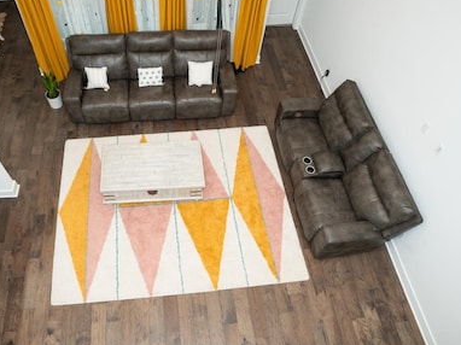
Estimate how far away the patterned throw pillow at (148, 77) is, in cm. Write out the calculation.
Edges: (137, 77), (163, 77)
True size ≈ 32.7 cm
Size in pixels = 163 - 137 = 26 px
Focal length ≈ 380 px
Depth = focal length * true size / size in pixels = 380 * 32.7 / 26 = 477.9 cm
